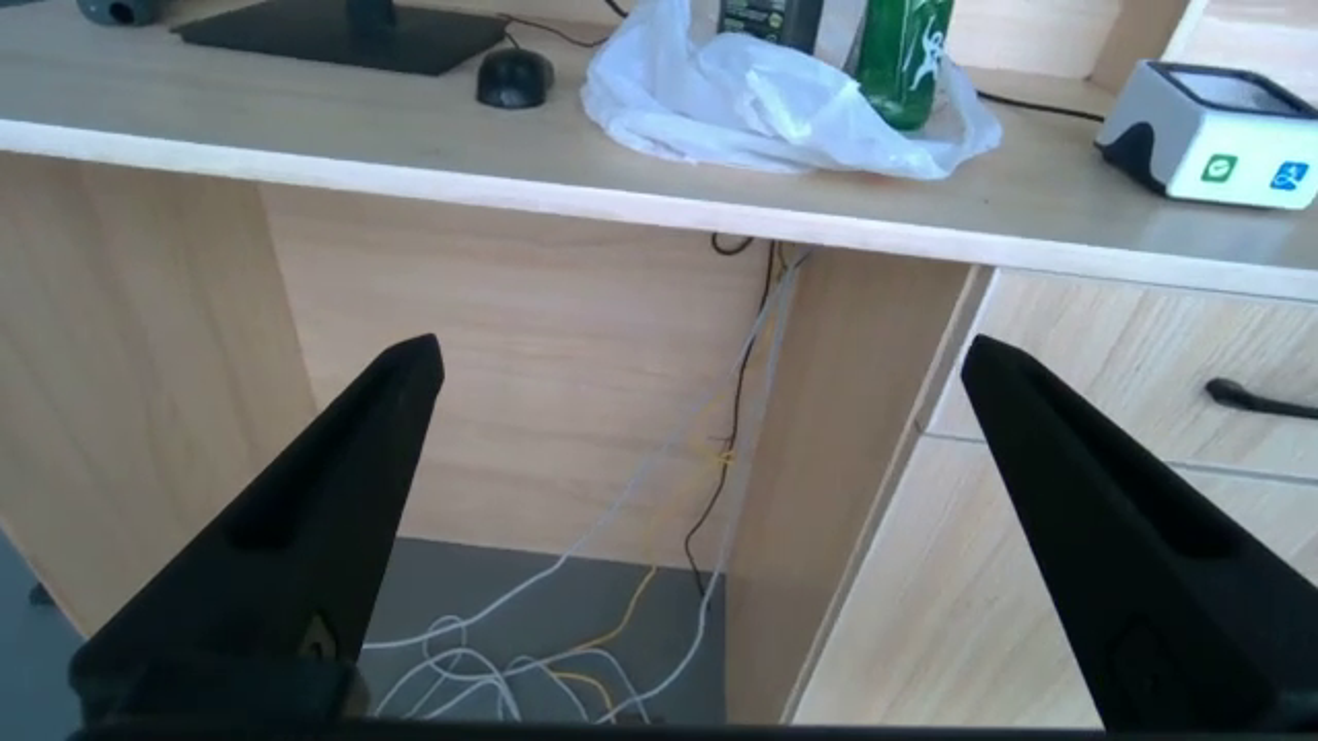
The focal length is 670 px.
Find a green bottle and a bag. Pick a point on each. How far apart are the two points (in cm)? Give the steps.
Green bottle: at (903, 33), depth ≈ 43.0 cm
Bag: at (734, 101), depth ≈ 38.2 cm
Gap across the image ≈ 13.4 cm
Depth gap = 43.0 − 38.2 = 4.8 cm
Straight-line distance = √(gap across the image² + depth gap²) = √(13.4² + 4.8²) = 14.2 cm
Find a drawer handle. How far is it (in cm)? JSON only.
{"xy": [1224, 390], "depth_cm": 42.1}
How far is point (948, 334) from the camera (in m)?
0.430
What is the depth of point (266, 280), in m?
0.918
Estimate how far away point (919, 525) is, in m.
0.515
